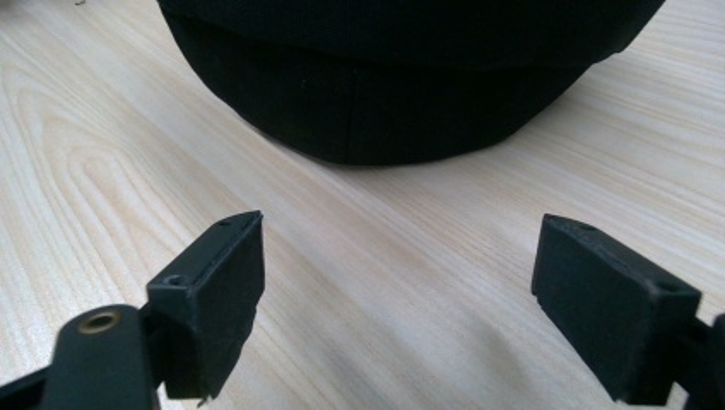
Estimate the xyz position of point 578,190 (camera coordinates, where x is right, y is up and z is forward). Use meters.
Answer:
(0.088, 0.006, 0.148)

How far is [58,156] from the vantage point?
0.602ft

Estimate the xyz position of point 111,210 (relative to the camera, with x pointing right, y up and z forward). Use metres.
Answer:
(-0.108, -0.002, 0.159)

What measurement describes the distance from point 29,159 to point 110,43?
11.0 cm

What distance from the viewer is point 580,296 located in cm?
7.9

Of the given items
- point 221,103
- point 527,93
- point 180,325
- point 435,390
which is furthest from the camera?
point 221,103

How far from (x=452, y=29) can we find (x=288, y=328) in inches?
4.18

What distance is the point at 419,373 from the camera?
0.111 metres

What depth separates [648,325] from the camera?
6.2 cm

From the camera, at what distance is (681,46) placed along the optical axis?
0.655 feet

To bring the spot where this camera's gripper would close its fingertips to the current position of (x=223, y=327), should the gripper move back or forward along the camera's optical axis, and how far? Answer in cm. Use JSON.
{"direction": "back", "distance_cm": 4.1}

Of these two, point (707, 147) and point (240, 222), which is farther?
point (707, 147)

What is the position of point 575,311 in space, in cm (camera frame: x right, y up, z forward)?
(4.7, -2.3, 8.0)

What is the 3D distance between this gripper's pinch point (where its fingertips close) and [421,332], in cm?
3.4

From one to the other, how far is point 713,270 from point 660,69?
0.392 ft

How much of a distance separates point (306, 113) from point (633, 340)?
0.117 m

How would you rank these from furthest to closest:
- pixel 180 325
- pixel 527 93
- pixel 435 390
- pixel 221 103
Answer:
pixel 221 103 > pixel 527 93 > pixel 435 390 > pixel 180 325

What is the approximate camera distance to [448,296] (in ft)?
0.411

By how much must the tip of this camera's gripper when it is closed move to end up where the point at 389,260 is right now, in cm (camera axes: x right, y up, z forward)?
(0.1, -1.2, 2.3)

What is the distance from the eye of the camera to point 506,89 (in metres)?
0.136

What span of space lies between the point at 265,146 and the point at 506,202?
0.110 m

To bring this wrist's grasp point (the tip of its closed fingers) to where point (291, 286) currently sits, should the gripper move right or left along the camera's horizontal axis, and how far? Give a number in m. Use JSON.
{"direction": "left", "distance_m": 0.034}

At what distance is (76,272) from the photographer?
0.142m

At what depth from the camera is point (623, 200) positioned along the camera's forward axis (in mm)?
144

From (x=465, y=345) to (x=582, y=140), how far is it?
110 millimetres

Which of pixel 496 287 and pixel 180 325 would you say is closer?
pixel 180 325

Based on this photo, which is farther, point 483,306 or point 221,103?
point 221,103
